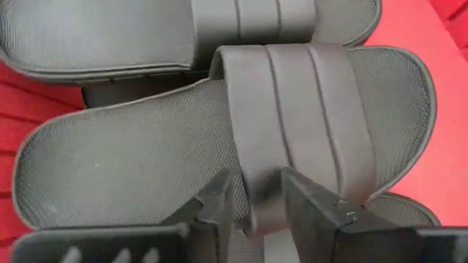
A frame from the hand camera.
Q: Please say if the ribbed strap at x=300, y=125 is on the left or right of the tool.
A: right
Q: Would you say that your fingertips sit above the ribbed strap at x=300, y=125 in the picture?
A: no
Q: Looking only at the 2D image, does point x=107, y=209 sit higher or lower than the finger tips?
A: lower
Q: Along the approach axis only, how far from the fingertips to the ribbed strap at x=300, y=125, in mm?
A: 13 mm
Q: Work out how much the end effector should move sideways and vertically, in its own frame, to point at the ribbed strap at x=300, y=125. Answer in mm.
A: right 21 mm; up 20 mm
